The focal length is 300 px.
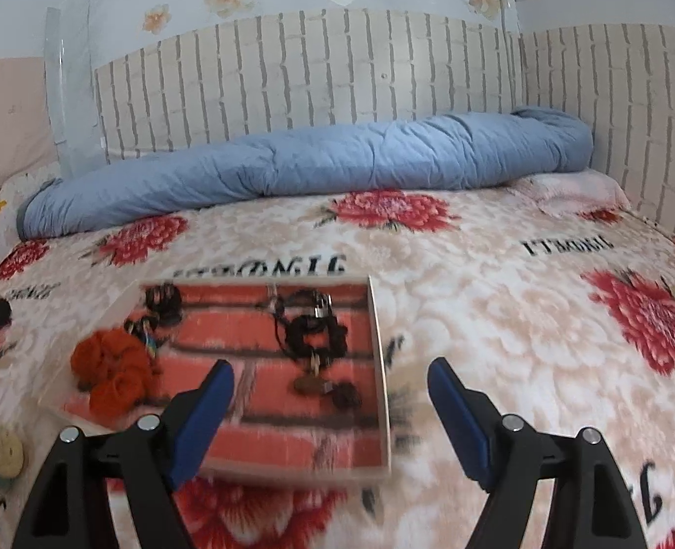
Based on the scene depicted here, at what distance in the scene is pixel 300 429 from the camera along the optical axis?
21.9cm

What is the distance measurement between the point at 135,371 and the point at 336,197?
599 mm

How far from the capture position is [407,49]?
90.9cm

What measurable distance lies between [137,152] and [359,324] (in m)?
1.215

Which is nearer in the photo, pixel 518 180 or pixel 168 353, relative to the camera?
pixel 168 353

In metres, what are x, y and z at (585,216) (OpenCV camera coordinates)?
(0.649, -0.153, 0.588)

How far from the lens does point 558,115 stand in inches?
28.07

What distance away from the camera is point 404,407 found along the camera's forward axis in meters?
0.236

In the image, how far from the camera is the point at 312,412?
234mm

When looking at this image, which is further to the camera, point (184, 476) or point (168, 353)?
point (168, 353)

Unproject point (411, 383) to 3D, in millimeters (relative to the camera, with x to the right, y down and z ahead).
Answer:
(67, 98, 257)

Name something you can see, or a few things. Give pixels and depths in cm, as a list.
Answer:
- small charm [163,300]: 32.3 cm
- rolled blue quilt [309,167]: 70.7 cm
- orange scrunchie [116,374]: 21.2 cm

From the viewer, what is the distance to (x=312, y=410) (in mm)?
236

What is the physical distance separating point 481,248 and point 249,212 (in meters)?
0.490

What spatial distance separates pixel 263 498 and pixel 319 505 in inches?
1.57

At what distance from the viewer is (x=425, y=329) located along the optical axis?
0.313m

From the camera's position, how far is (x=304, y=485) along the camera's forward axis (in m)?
0.172

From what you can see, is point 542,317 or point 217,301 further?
point 217,301
